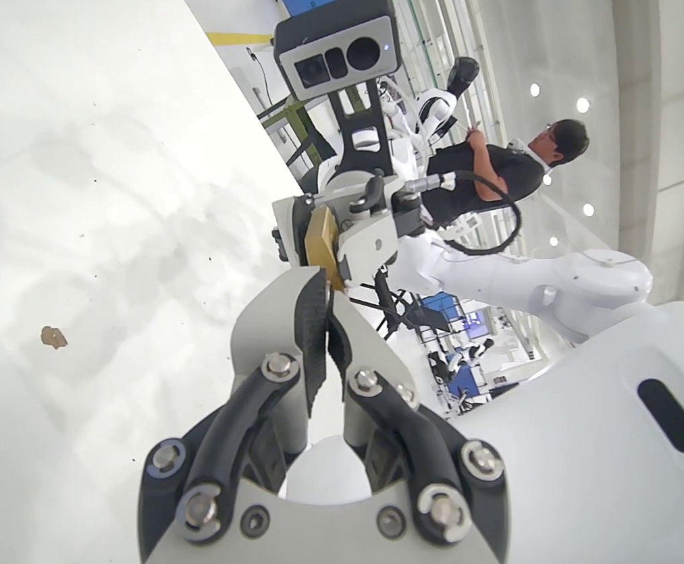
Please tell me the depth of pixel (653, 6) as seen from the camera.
2.910 metres
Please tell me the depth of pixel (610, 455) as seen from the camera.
0.272 metres
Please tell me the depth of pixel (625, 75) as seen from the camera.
3.605 metres
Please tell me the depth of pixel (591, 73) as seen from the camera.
3.891 metres
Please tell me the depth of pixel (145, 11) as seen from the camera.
0.378 metres
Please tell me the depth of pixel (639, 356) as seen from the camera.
0.306 metres
